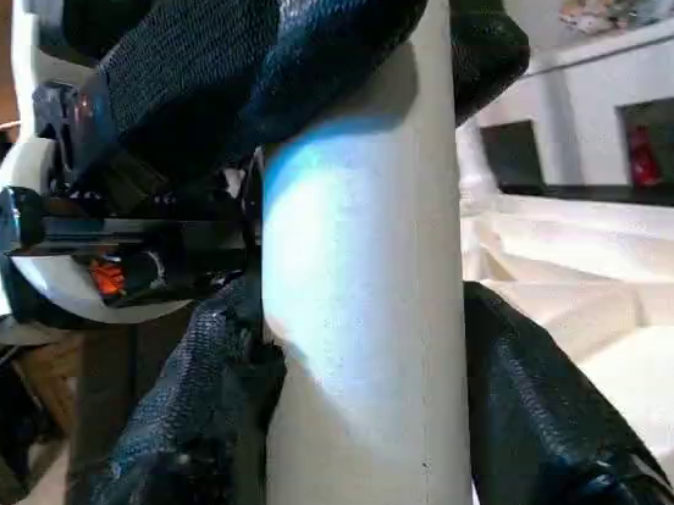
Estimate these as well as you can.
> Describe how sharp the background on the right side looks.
Soft and blurry
> Please estimate how far the point at (366, 334) lies from the surface at (424, 43). Report lengths in cm.
5.4 cm
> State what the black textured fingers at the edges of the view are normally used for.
Gripping and holding objects
> How far would I have to move to get from the surface at (449, 338) to the surface at (221, 381) in a straight line? Report lengths in cm.
4.0 cm
> What depth does the camera see the point at (366, 334) at? Report lengths in cm.
8.0 cm
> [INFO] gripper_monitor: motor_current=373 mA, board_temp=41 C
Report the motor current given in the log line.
The motor current is 373 mA.
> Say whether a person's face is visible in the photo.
No, there is no face visible in the photo.
